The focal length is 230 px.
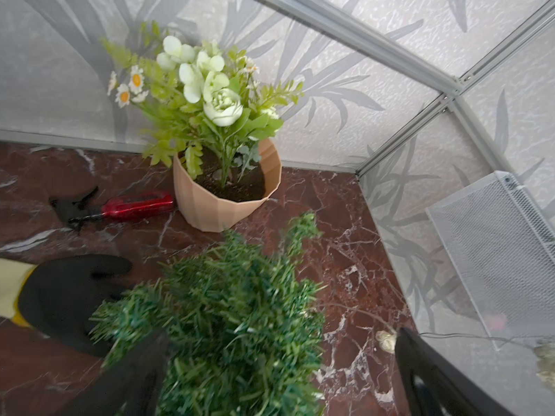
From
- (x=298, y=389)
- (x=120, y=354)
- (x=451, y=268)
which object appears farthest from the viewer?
(x=451, y=268)

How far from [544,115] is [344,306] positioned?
0.64 metres

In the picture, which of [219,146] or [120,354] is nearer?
[120,354]

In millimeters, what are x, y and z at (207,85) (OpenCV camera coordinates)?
(-84, -140, 285)

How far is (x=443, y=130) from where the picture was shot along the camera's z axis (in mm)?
707

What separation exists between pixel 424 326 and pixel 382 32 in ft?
2.65

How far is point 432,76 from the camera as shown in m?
0.57

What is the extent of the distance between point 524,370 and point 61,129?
117.2 cm

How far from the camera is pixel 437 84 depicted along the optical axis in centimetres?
59.8

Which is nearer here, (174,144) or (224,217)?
(174,144)

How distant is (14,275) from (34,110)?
0.937ft

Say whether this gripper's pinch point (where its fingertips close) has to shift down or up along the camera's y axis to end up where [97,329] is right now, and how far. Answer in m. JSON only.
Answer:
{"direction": "down", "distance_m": 0.086}

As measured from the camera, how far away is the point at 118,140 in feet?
1.80

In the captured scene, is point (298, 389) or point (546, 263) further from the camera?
point (546, 263)

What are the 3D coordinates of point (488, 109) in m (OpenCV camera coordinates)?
(0.566, -0.249, 0.613)

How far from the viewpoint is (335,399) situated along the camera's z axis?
0.51 meters

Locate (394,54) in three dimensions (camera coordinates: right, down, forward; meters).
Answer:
(0.249, -0.305, 0.488)

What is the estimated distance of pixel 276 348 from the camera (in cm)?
14.5

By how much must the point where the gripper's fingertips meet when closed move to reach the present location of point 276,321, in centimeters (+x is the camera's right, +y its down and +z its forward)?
(-0.2, 1.6, 5.0)

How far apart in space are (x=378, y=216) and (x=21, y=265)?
956 mm

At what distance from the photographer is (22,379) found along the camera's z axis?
1.077 feet

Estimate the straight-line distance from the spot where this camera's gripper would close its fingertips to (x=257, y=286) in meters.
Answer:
0.07

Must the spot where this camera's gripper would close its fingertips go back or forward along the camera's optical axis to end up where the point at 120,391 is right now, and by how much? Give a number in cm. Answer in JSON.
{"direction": "back", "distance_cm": 2.9}

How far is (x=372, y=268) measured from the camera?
28.71 inches

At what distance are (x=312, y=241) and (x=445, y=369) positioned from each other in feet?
1.97

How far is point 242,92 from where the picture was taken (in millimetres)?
332

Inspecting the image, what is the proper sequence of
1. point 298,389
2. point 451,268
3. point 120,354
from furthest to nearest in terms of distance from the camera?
1. point 451,268
2. point 120,354
3. point 298,389
